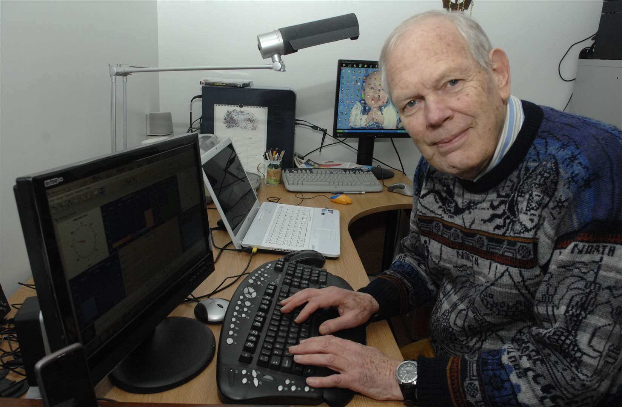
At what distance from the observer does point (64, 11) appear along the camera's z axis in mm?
1190

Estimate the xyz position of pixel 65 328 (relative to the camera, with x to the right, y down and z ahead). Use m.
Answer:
(-0.31, 0.16, 0.53)

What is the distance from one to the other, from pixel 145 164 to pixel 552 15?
2.26 meters

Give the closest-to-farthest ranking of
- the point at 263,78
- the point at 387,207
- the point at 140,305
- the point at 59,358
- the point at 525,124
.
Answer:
the point at 59,358
the point at 140,305
the point at 525,124
the point at 387,207
the point at 263,78

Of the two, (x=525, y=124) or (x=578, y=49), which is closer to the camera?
(x=525, y=124)

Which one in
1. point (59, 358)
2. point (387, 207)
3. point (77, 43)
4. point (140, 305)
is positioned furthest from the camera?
point (387, 207)

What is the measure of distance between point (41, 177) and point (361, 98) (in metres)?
1.65

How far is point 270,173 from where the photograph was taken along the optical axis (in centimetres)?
183

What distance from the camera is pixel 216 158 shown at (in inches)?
49.3

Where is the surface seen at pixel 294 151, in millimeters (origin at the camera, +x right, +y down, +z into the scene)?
(-85, -268, 2207)

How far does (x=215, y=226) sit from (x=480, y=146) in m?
0.87

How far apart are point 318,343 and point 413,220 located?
0.49m

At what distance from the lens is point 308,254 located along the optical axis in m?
1.14

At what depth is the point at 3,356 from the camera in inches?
30.3

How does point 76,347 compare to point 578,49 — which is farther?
point 578,49

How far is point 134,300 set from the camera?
68cm

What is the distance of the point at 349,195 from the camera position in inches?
71.7

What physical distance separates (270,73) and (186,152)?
139 centimetres

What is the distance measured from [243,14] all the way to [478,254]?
5.35 ft

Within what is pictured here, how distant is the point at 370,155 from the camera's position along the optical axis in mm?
2160

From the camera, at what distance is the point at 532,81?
7.36 feet

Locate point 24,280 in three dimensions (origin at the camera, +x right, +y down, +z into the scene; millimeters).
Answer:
(-736, 199, 1096)

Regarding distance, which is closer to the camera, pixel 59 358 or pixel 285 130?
pixel 59 358
